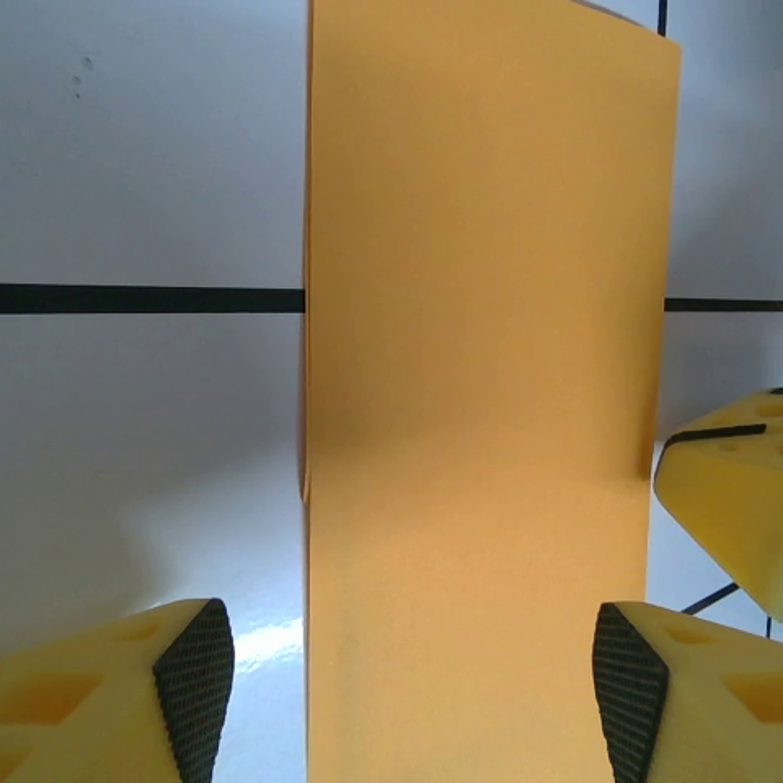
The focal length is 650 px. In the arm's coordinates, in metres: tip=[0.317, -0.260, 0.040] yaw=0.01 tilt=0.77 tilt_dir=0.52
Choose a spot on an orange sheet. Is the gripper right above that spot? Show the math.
Orange sheet: pixel (491, 150)
Going straight down, the gripper lands at: (302, 568)
Error right in the image ≈ 0.046 m
Error up in the image ≈ 0.081 m
Image right, in the arm's axes = (cos(yaw), sin(yaw)) = (cos(0.01), sin(0.01)) = (1.000, 0.010)
Image up, in the arm's axes = (-sin(yaw), cos(yaw)) = (-0.010, 1.000)
Move = error right × image right + error up × image up = 0.046 × (1.000, 0.010) + 0.081 × (-0.010, 1.000) = (0.045, 0.081) m
Target = tip + move = (0.317, -0.260) + (0.045, 0.081) = (0.362, -0.179) m
Length of the move = √(0.045² + 0.081²) = 0.093 m
Lined up (within 0.02 m)? 0.093 ≥ 0.02, so no
